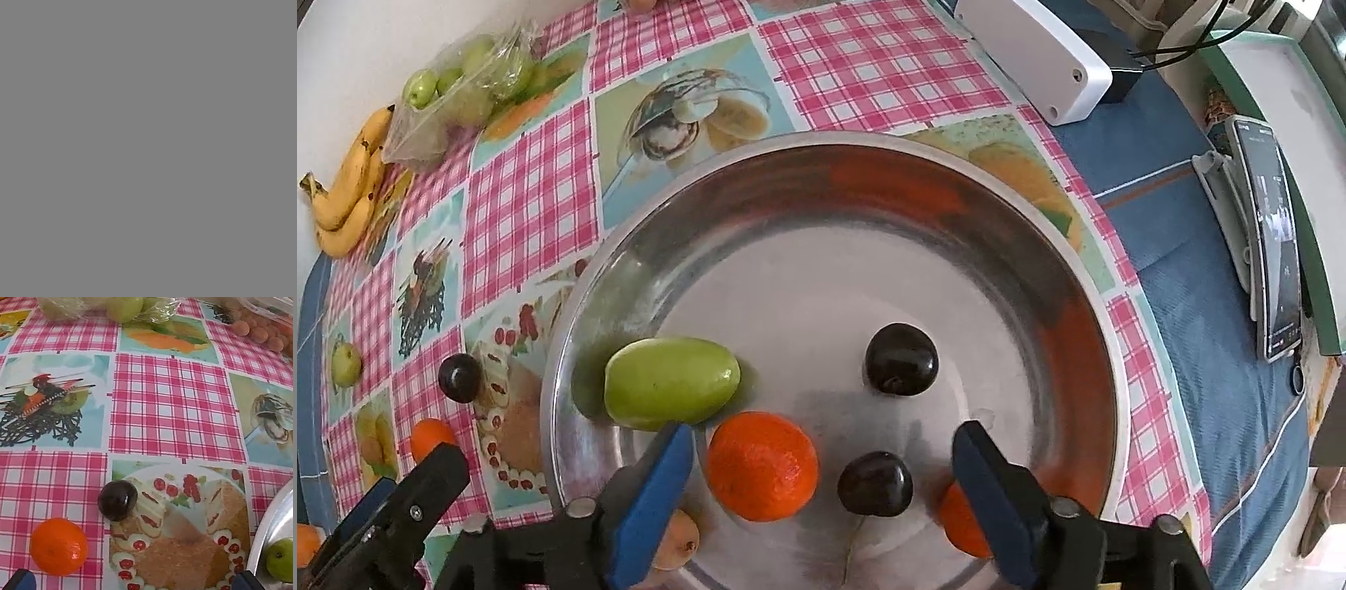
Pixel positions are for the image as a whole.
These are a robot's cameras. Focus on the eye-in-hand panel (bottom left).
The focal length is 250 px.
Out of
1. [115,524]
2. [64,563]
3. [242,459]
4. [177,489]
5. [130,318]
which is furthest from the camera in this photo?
[130,318]

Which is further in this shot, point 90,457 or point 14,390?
point 14,390

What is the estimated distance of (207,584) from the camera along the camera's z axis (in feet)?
0.506

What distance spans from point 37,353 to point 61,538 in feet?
0.682

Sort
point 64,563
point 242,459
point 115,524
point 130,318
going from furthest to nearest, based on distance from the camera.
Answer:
point 130,318 → point 242,459 → point 115,524 → point 64,563

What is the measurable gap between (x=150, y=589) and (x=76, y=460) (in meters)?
0.111

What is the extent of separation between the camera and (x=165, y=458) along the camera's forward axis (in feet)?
0.655

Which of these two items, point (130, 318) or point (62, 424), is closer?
point (62, 424)

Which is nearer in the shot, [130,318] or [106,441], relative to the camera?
[106,441]

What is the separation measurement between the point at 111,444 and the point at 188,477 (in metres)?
0.067

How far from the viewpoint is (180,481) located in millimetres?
192

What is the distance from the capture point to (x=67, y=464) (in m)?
0.184

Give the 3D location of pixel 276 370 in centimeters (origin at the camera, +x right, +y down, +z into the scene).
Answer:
(17.5, -10.8, 29.7)

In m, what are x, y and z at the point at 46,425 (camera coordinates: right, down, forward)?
(-0.084, -0.018, 0.200)

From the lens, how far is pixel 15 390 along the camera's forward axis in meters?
0.215

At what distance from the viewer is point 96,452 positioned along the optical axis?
193 mm

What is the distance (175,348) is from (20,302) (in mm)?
259

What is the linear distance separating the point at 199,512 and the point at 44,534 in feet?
0.373

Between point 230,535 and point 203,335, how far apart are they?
25.8 cm

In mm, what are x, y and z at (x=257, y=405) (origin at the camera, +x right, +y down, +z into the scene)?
(122, -48, 255)

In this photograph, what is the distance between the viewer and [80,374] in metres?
0.234

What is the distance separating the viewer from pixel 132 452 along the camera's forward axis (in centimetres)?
19.8

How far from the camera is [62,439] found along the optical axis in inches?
7.65
